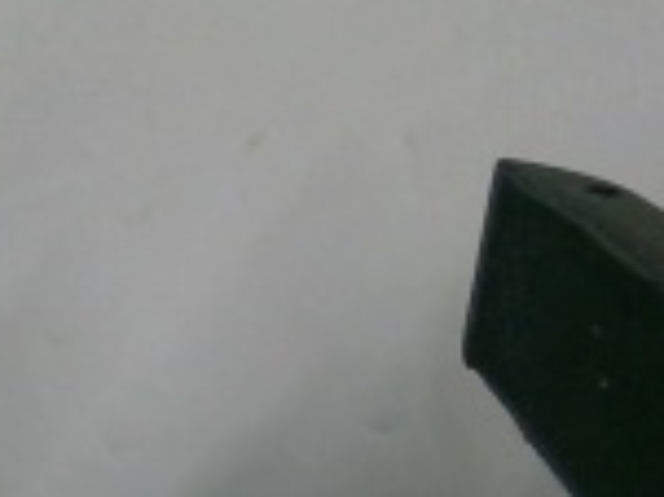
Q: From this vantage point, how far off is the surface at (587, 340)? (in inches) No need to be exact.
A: roughly 4 inches
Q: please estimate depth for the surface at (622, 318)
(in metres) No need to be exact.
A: roughly 0.09 metres
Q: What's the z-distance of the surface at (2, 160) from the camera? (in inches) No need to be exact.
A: roughly 6 inches
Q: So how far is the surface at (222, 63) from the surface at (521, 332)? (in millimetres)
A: roughly 83 millimetres
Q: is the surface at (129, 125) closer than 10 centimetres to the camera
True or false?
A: false
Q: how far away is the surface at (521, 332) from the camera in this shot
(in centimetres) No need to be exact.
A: roughly 10 centimetres
